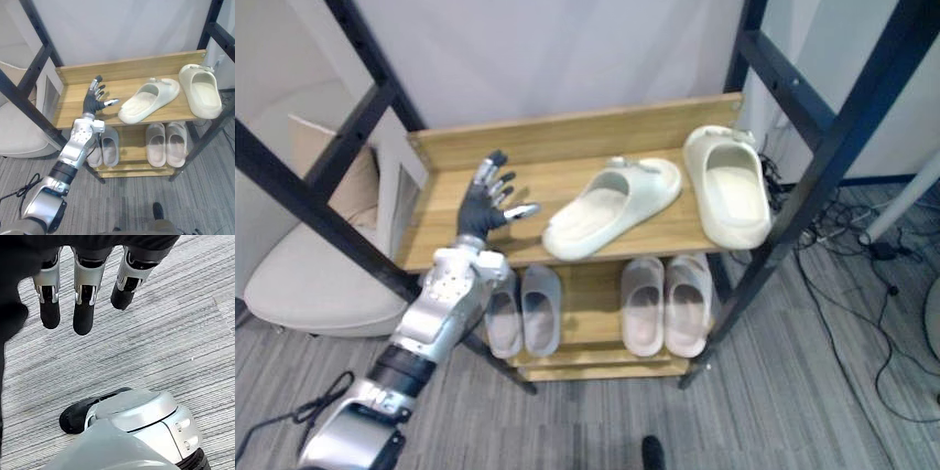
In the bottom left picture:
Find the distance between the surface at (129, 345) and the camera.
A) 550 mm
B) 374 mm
A) 550 mm
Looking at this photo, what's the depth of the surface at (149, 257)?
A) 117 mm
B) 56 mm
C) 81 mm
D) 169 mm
A) 117 mm
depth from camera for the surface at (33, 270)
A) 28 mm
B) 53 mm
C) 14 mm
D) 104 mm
B) 53 mm
